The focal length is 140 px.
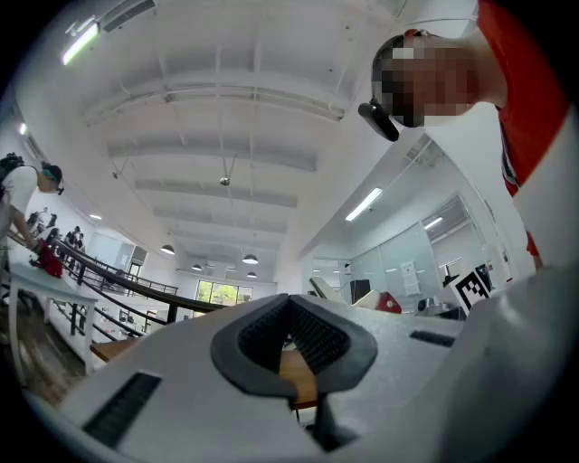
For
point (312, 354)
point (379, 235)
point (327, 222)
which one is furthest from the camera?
point (379, 235)

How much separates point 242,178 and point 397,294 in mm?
4744

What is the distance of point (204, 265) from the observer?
6902mm

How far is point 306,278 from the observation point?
12.762ft

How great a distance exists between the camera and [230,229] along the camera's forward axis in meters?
5.21

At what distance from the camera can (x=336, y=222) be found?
2.20m

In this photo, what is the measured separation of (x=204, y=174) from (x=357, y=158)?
359.6 centimetres

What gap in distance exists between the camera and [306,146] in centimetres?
259.9

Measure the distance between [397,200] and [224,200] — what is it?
469.0 cm

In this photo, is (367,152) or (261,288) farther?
(261,288)

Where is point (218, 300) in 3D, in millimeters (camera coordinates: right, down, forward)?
(-3701, 3759, 6277)

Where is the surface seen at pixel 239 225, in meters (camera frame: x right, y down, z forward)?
(-1.892, -0.161, 5.065)

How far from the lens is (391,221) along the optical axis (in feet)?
9.12

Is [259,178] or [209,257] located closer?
[259,178]

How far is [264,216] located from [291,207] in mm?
1096

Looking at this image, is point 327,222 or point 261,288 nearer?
point 327,222

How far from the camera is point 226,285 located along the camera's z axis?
667.4 centimetres

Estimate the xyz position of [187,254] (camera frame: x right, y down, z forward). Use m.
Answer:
(-5.672, 1.399, 6.603)

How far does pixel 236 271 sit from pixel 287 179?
5886mm

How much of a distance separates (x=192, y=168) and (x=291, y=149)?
2.57m

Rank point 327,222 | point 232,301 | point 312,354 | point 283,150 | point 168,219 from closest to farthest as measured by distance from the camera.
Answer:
1. point 312,354
2. point 327,222
3. point 283,150
4. point 168,219
5. point 232,301

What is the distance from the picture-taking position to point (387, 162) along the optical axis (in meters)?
1.14

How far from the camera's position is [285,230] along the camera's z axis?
5347mm
